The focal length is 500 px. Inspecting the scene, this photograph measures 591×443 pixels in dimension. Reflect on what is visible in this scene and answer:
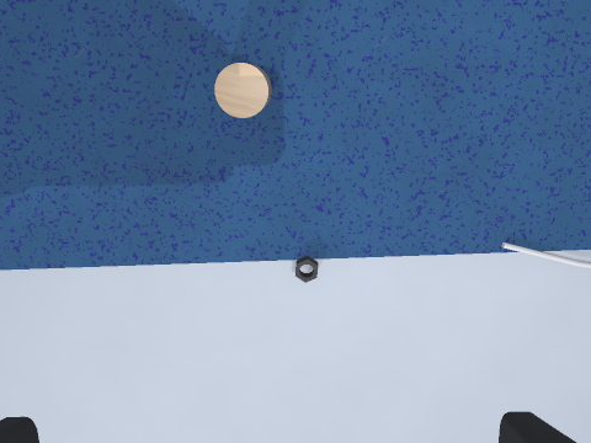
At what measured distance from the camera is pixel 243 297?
1.260 feet

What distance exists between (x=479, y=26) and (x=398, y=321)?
21.9 centimetres

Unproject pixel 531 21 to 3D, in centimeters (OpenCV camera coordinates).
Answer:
(15.4, -13.0, 32.1)

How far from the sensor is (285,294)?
1.256 ft

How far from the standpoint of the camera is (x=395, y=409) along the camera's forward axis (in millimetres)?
411

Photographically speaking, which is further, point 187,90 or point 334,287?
point 334,287

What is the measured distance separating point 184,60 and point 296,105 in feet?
0.259

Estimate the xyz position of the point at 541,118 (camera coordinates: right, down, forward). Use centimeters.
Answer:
(16.9, -7.1, 33.9)

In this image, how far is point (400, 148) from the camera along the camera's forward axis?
0.346m

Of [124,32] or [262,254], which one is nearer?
[124,32]

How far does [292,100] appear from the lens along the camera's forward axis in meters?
0.339

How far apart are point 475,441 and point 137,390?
0.285 metres

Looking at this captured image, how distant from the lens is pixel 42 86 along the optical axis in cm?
33.9

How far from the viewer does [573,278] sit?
375 mm

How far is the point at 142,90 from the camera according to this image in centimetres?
33.9

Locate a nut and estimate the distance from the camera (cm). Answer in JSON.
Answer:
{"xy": [307, 276], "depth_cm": 36.9}

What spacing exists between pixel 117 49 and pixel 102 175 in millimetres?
86

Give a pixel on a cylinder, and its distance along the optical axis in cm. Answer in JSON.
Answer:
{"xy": [243, 90], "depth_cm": 30.8}
